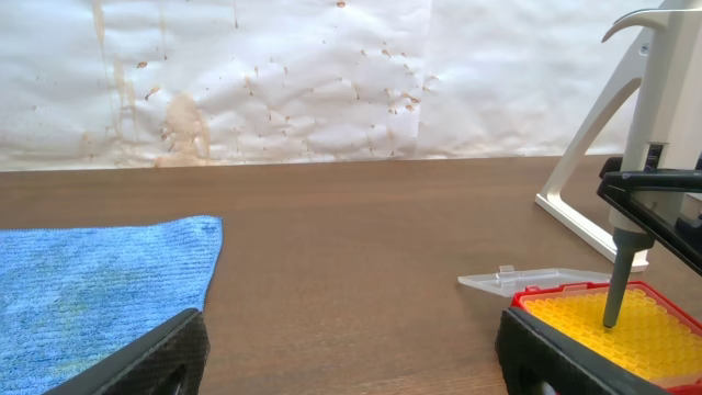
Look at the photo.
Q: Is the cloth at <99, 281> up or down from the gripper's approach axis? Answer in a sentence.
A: For pointing at the cloth at <99, 281>, the required vertical shift in gripper coordinates is down.
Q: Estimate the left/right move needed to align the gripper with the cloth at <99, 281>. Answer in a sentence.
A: I need to move sideways to line up with the cloth at <99, 281>, and the move is 0.249 metres left.
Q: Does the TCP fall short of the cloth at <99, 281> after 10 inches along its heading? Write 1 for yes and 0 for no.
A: 0
